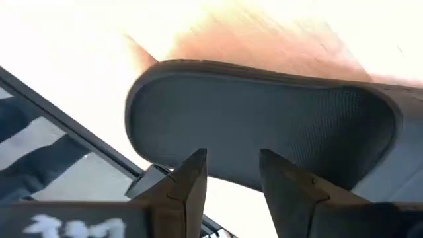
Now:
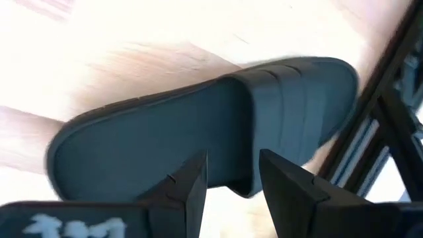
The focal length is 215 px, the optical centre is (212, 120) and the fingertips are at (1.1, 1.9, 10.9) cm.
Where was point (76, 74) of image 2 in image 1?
[191, 15]
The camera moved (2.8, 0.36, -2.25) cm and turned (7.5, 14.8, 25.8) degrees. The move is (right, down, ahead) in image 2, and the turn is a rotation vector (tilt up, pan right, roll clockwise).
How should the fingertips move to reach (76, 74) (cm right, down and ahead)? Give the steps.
Match in image 1: (191, 15)
Lens distortion: small
With the camera's turn undone = (191, 15) rotated by (-7.5, -14.8, -25.8) degrees = (96, 72)
Parallax in x = 96 − 76 = 20 px
Pixels from centre = 96 − 212 = -116 px
Depth = (focal length × move right − pixels from centre × move ahead) ÷ parallax = (215 × 2.8 − (-116) × (-2.25)) ÷ 20 = (602 − 261) ÷ 20 = 341 ÷ 20 = 17.1 cm
Right of the camera = (x − centre x) × depth ÷ focal length = (76 − 212) × 17.1 ÷ 215 = -10.8 cm
Down from the camera = (y − centre y) × depth ÷ focal length = (74 − 120) × 17.1 ÷ 215 = -3.7 cm
Offset = (right, down, depth) − fingertips = (-10.8, -3.7, 17.1) − (1.1, 1.9, 10.9) = (-11.9, -5.6, 6.2) cm
Between the fingers? no
